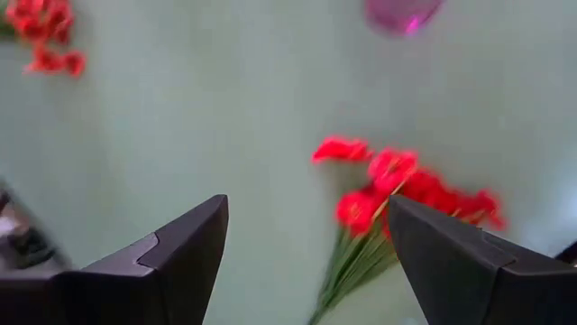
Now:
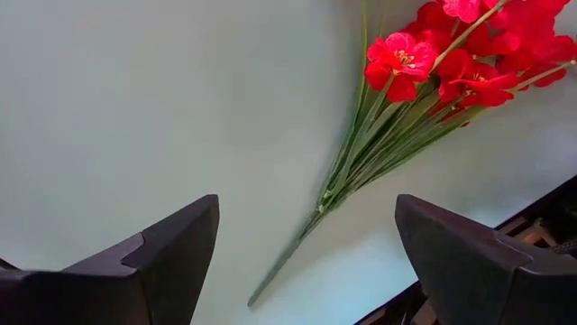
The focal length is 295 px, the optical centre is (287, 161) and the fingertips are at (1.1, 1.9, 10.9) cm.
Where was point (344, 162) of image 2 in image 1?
[333, 274]
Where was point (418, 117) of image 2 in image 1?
[377, 246]
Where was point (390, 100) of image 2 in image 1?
[355, 235]
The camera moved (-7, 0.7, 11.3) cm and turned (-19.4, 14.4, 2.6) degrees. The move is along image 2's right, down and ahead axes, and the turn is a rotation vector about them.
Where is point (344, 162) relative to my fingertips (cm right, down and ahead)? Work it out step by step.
Match in image 1: (333, 274)
Lens distortion: small
Corrected for the turn = (333, 274) rotated by (19.4, -14.4, -2.6) degrees = (260, 168)
Disparity in x = 260 - 344 = -84 px
Pixels from centre = 260 - 287 = -27 px
Depth = (focal length * move right - pixels from centre * move ahead) / disparity = (295 * (-7) - (-27) * 11.3) / (-84) = (-2065 - (-305.1)) / (-84) = -1759.9 / (-84) = 21.0 cm
Right of the camera = (x - centre x) * depth / focal length = (344 - 287) * 21.0 / 295 = 4.1 cm
Down from the camera = (y - centre y) * depth / focal length = (162 - 161) * 21.0 / 295 = 0.1 cm
Offset = (right, down, depth) - fingertips = (4.1, 0.1, 21.0) - (1.1, 1.9, 10.9) = (3.0, -1.8, 10.1) cm
Between the fingers? no
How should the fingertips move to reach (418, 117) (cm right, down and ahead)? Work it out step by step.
Match in image 1: (377, 246)
Lens distortion: small
Corrected for the turn = (377, 246) rotated by (19.4, -14.4, -2.6) degrees = (299, 140)
Disparity in x = 299 - 418 = -119 px
Pixels from centre = 299 - 287 = 12 px
Depth = (focal length * move right - pixels from centre * move ahead) / disparity = (295 * (-7) - 12 * 11.3) / (-119) = (-2065 - 135.6) / (-119) = -2200.6 / (-119) = 18.5 cm
Right of the camera = (x - centre x) * depth / focal length = (418 - 287) * 18.5 / 295 = 8.2 cm
Down from the camera = (y - centre y) * depth / focal length = (117 - 161) * 18.5 / 295 = -2.8 cm
Offset = (right, down, depth) - fingertips = (8.2, -2.8, 18.5) - (1.1, 1.9, 10.9) = (7.1, -4.7, 7.6) cm
Between the fingers? no
